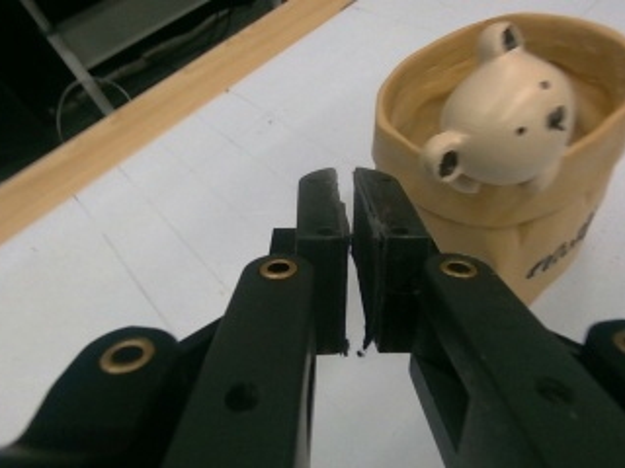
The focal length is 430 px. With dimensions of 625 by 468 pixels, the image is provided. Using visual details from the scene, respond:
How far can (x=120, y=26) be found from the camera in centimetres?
138.7

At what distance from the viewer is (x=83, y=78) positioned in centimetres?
134.5

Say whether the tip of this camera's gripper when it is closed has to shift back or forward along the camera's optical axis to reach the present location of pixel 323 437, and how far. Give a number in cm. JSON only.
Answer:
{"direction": "forward", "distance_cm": 4.0}

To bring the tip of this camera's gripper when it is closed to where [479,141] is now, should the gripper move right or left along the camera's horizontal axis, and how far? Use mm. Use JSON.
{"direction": "right", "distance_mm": 27}

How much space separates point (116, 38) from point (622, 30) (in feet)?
4.971

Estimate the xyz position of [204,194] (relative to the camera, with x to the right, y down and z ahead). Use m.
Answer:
(-0.060, -0.022, 0.238)

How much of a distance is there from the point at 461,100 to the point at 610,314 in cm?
11.3

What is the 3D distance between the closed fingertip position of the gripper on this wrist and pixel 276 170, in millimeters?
135

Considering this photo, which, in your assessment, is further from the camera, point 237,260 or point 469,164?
point 237,260

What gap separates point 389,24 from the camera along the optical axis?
0.992 feet

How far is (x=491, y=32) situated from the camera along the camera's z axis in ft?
0.289

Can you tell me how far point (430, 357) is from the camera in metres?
0.079

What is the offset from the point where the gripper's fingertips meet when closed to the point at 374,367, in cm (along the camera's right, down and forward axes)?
(1.6, 5.5, 5.1)

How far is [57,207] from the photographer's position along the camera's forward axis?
0.261 m

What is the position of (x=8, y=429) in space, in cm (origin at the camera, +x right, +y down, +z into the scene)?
(-12.6, 8.2, 17.8)

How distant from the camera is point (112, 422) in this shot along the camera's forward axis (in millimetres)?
51

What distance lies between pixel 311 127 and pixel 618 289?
172mm

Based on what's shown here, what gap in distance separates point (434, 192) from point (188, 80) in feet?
0.989

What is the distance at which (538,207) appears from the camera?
0.107 m

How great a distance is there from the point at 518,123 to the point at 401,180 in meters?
0.038

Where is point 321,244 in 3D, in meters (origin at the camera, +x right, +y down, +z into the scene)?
(0.002, 0.002, 0.083)

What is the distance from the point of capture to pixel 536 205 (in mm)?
106

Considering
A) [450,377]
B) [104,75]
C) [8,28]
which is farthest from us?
[104,75]

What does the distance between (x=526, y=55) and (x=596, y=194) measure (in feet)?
0.191

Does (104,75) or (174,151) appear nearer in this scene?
(174,151)

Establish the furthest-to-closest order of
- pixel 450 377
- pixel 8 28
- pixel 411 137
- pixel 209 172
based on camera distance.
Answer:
pixel 8 28 → pixel 209 172 → pixel 411 137 → pixel 450 377

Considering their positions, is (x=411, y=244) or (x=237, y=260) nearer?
(x=411, y=244)
